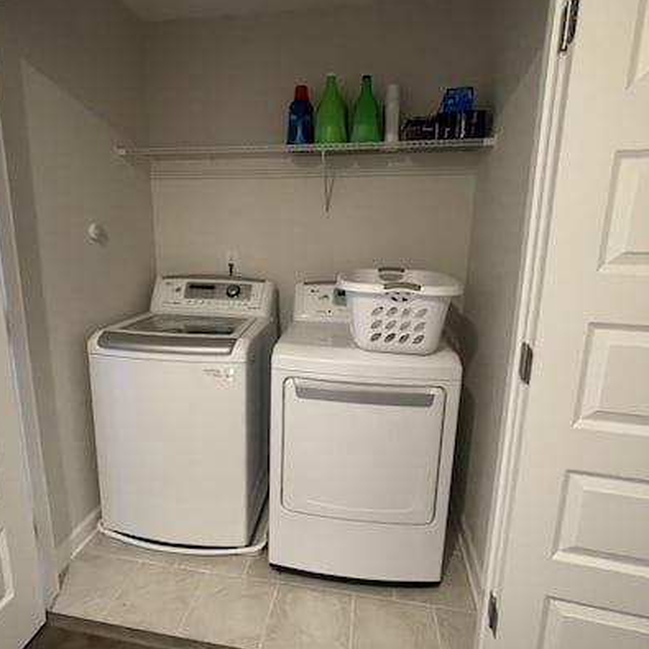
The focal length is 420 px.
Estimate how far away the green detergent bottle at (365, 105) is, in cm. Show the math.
Endpoints: (366, 74), (365, 143)
Physical size ≈ 30.2 cm
Size in the image = sqrt((366 - 365)^2 + (143 - 74)^2) = 69 px
Depth = focal length * physical size / size in the image = 420 * 30.2 / 69 = 183.8 cm
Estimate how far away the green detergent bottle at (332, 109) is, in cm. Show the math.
Endpoints: (331, 73), (330, 144)
Physical size ≈ 31.0 cm
Size in the image = sqrt((331 - 330)^2 + (144 - 73)^2) = 71 px
Depth = focal length * physical size / size in the image = 420 * 31.0 / 71 = 183.4 cm
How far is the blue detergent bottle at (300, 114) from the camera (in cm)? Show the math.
Endpoints: (300, 83), (300, 145)
Physical size ≈ 27.4 cm
Size in the image = 145 - 83 = 62 px
Depth = focal length * physical size / size in the image = 420 * 27.4 / 62 = 185.6 cm
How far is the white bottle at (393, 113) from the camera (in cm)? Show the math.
Endpoints: (392, 82), (392, 143)
Physical size ≈ 26.3 cm
Size in the image = 143 - 82 = 61 px
Depth = focal length * physical size / size in the image = 420 * 26.3 / 61 = 181.1 cm
